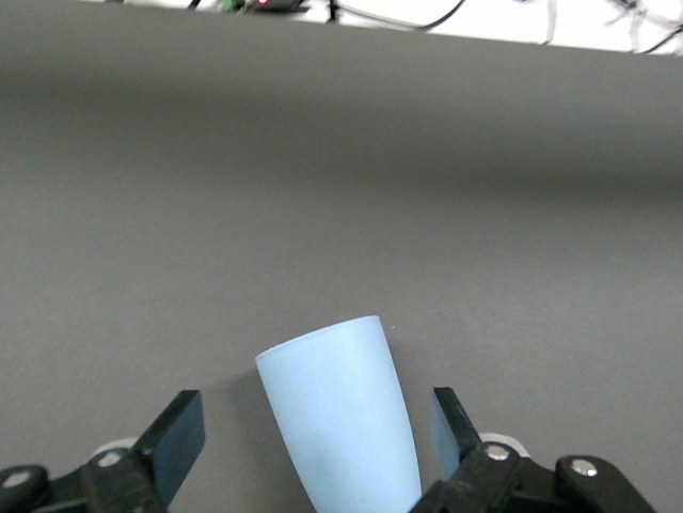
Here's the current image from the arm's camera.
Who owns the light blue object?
I can't tell who owns it from the photo.
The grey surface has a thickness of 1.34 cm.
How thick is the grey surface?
The grey surface is 1.34 cm thick.
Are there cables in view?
Yes, there are some cables along the top edge.
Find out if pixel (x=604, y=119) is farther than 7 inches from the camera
Yes
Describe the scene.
A plain light blue, tapered, cup-like object is on a grey surface between two dark gripper fingers. Some cables and a small red light are visible against a bright background along the top edge.
